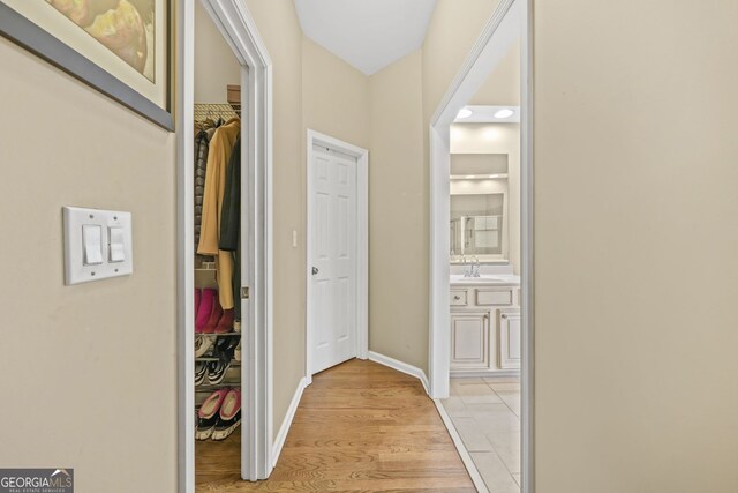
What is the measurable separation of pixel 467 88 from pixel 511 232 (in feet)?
6.40

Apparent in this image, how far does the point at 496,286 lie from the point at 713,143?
2587 millimetres

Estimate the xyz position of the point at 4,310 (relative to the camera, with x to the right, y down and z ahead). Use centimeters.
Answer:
(-50, 9, 46)

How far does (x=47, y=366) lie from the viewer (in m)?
0.52

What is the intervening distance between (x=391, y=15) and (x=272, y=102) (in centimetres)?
153

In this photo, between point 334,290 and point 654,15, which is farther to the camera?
point 334,290

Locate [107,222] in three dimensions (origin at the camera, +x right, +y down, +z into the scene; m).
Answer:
(-0.49, -0.05, 0.64)

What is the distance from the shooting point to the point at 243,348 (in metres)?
1.71

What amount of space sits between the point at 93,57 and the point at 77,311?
451 millimetres

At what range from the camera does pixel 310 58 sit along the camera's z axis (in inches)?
118

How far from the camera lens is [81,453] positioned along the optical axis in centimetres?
59

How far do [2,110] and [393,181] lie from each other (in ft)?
9.85

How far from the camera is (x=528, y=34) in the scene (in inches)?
44.8

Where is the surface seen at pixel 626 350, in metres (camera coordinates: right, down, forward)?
(0.59, 0.24, 0.77)

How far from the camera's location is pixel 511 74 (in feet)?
10.6

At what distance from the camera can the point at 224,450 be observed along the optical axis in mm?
1983

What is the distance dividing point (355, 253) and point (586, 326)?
2709 millimetres

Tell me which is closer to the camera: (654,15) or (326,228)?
(654,15)

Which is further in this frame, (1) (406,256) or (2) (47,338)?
(1) (406,256)

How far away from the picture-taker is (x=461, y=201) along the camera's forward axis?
11.9ft

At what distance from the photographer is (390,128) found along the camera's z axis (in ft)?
11.0

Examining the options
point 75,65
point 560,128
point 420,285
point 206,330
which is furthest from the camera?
point 420,285

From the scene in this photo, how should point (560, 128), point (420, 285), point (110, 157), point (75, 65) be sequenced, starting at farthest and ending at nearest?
point (420, 285), point (560, 128), point (110, 157), point (75, 65)
